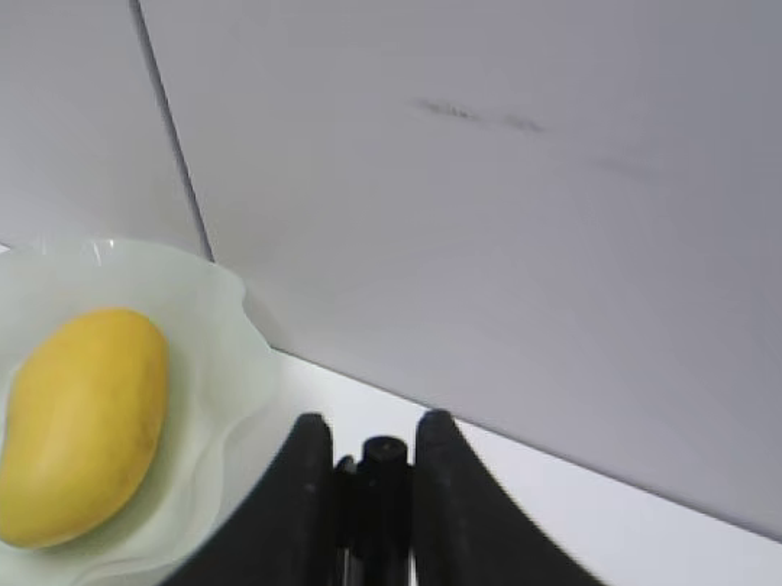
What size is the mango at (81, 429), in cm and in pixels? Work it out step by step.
Physical span: about 11.0 cm
Opposite edges: (59, 543), (106, 309)
Apparent span = sqrt((106 - 59)^2 + (543 - 309)^2) = 239 px
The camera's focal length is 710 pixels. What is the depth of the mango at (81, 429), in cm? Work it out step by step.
Depth = focal length * physical span / apparent span = 710 * 11.0 / 239 = 32.7 cm
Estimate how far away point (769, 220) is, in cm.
20.7
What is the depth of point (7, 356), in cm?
38.1
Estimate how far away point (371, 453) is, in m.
0.11
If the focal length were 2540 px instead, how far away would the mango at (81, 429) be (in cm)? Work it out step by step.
Depth = focal length * physical span / apparent span = 2540 * 11.0 / 239 = 116.9 cm
